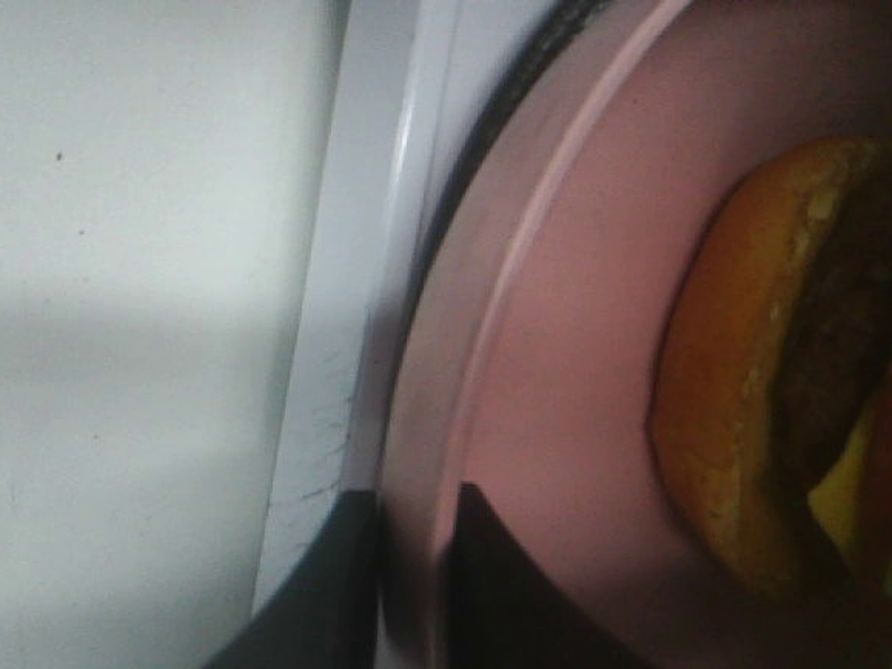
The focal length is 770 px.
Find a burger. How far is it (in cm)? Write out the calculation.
Location: (747, 370)
Edge pixels: (727, 568), (823, 139)
Apparent size = √((823 − 727)² + (568 − 139)²) = 440 px
Real size ≈ 9.8 cm
Distance from the camera = focal length × real size ÷ apparent size = 770 × 9.8 ÷ 440 = 17.2 cm
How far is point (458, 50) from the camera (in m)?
0.14
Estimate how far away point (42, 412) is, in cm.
14.8
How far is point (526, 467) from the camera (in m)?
0.16
